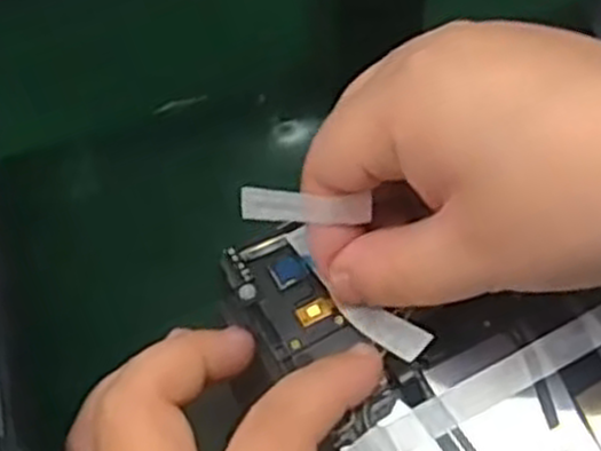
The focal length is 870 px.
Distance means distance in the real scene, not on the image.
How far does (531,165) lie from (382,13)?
0.619ft

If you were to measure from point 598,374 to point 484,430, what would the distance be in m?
0.036

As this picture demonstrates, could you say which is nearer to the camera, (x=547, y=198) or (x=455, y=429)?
(x=547, y=198)

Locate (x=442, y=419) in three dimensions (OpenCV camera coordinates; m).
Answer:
(0.037, 0.051, 0.225)

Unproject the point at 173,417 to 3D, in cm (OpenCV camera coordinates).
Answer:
(-3.1, 4.7, 21.5)

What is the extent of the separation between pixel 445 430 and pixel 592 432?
0.125 feet

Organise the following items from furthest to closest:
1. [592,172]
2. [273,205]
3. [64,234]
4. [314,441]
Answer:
[64,234]
[273,205]
[314,441]
[592,172]

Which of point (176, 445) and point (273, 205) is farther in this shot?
point (273, 205)

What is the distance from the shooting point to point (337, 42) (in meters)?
0.373

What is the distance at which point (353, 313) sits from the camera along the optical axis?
24.0 centimetres

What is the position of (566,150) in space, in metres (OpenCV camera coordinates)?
(0.058, -0.016, 0.187)

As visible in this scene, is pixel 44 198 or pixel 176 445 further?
pixel 44 198

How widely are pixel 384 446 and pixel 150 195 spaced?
21.2 centimetres

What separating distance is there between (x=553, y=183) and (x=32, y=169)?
0.279 meters

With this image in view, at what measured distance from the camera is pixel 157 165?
0.409 meters

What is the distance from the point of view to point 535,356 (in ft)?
0.772

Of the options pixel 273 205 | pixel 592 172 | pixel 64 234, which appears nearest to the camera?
pixel 592 172

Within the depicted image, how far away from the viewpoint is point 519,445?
0.726 feet

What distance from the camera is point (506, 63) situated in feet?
0.650

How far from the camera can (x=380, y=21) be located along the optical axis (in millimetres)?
365

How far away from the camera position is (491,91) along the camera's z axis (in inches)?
7.69

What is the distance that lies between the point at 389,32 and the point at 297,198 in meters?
0.158

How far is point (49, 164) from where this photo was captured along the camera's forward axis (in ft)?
1.333
